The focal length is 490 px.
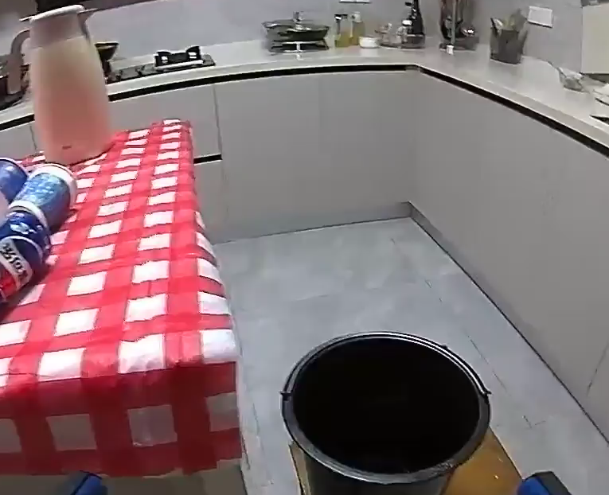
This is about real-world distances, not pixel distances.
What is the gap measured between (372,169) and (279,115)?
0.517m

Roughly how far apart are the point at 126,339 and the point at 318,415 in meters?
0.365

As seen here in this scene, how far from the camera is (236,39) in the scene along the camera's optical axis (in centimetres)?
231.7

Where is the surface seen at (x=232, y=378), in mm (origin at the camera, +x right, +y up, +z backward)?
(-51, -90, -329)

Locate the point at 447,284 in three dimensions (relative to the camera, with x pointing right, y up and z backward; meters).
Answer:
(0.579, -0.140, -1.916)

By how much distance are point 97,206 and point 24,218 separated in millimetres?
153

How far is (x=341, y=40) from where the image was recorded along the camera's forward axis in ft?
7.578

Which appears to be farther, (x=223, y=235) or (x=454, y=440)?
(x=223, y=235)

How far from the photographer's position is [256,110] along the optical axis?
198.3 cm

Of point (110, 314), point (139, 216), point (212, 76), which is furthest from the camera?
point (212, 76)

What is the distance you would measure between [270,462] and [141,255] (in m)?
0.959

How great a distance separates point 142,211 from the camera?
0.535 meters

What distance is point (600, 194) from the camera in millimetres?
1120

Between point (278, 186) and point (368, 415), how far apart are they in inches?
63.30

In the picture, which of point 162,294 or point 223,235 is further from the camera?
point 223,235

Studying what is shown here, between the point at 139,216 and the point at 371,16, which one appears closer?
the point at 139,216

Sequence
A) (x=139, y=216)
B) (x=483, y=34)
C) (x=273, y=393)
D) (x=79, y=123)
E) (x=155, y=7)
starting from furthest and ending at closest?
(x=483, y=34), (x=155, y=7), (x=273, y=393), (x=79, y=123), (x=139, y=216)

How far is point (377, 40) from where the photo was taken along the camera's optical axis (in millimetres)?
2297

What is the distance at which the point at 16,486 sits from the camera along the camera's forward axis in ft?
1.569

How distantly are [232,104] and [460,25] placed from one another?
53.25 inches

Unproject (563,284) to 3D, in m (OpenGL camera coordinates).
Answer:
(0.783, -0.087, -1.333)

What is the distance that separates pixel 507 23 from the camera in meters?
2.003

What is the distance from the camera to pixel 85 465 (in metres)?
0.311
